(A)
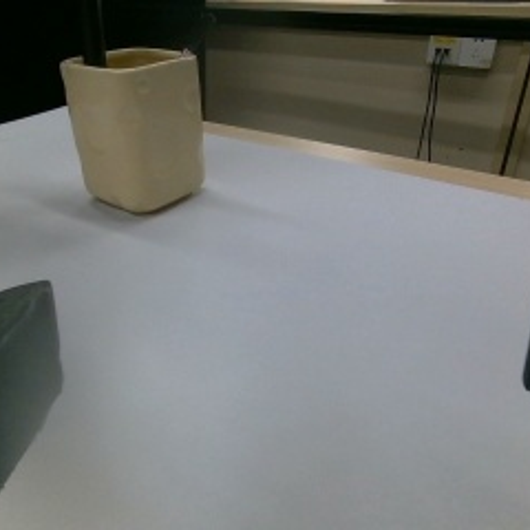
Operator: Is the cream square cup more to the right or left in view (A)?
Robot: left
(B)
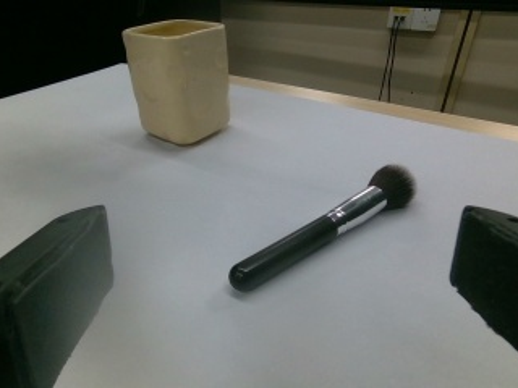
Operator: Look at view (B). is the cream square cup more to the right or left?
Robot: left
